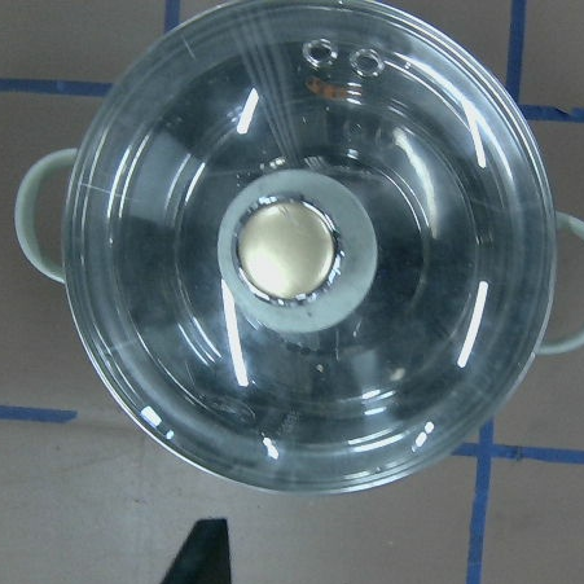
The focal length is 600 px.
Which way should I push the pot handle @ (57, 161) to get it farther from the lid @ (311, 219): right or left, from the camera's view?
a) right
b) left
b

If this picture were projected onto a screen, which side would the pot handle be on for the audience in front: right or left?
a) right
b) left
b

